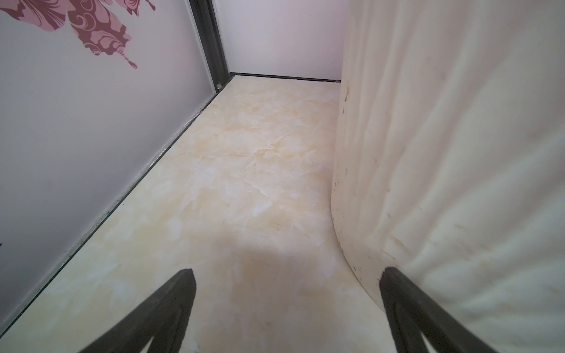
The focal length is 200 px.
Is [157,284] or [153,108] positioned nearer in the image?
[157,284]

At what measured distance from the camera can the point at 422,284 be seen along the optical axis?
9.1cm

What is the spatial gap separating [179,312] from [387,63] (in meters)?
0.12

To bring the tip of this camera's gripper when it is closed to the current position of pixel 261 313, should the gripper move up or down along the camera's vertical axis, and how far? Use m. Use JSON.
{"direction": "down", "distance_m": 0.051}

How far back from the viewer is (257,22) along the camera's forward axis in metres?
0.38

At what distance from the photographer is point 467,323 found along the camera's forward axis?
8.7cm

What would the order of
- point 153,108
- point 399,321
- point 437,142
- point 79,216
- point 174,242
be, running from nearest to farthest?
point 437,142
point 399,321
point 174,242
point 79,216
point 153,108

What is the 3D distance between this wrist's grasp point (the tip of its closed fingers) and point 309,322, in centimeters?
7.5

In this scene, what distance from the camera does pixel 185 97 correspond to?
1.250ft

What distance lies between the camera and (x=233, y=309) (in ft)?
0.49

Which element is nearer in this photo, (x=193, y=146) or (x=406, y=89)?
(x=406, y=89)

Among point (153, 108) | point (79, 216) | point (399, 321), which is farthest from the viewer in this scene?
point (153, 108)

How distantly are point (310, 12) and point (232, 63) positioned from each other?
0.19 metres

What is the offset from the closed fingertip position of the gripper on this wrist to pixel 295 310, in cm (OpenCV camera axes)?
(0.8, 5.0, 5.4)

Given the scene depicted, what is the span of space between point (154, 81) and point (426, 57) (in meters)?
0.37

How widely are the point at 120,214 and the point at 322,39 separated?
40.7 centimetres

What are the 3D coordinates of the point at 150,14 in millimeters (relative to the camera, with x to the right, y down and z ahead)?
(-202, -214, 293)

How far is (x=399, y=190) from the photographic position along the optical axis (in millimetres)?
79

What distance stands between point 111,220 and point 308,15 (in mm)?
411

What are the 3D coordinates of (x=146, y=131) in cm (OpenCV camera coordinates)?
(-22.0, -5.4, 31.1)

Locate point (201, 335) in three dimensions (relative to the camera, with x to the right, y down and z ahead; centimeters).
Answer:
(-6.0, 11.2, 14.0)

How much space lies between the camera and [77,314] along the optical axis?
0.15 metres

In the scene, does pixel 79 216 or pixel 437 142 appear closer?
pixel 437 142

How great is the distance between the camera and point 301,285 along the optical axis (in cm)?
15.9

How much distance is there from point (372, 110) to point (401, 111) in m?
0.01

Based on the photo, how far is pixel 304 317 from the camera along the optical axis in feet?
0.48

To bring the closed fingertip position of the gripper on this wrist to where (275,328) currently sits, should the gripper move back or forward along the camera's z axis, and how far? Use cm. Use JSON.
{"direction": "forward", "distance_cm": 4.8}
